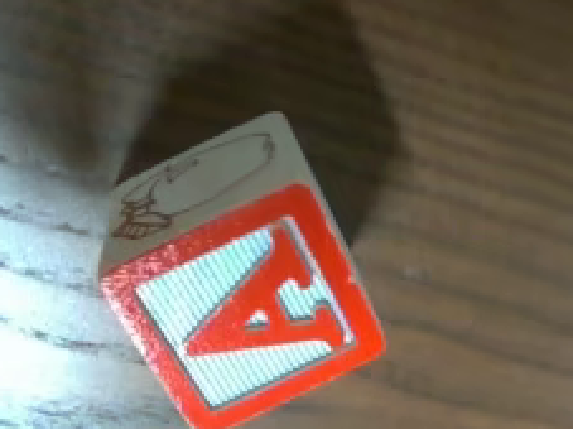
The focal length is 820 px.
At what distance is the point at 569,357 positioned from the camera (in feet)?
0.514

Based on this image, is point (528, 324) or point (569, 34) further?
point (528, 324)

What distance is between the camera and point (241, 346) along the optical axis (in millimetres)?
111

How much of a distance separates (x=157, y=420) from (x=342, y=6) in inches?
3.15

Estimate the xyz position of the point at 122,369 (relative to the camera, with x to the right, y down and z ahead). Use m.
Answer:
(-0.028, 0.027, 0.146)

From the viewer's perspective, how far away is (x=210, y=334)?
0.362 ft

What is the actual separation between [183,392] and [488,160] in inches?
2.51

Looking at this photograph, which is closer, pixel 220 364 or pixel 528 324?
pixel 220 364

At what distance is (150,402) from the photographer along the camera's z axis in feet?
0.489

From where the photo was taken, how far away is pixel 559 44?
0.131 m

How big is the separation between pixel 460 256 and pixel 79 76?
0.070m

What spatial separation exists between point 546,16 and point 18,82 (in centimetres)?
8.2

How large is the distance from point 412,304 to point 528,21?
0.053m

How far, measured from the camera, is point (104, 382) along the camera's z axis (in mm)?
146

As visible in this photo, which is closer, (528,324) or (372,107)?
(372,107)

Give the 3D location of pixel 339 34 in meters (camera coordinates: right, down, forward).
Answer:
(0.008, -0.028, 0.126)

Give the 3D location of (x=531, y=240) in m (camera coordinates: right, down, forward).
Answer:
(0.044, 0.005, 0.145)

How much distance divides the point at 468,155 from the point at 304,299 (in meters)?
0.044

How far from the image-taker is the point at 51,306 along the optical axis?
13.9cm

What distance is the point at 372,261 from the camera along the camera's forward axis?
0.468ft

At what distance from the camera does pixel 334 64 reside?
0.128 meters
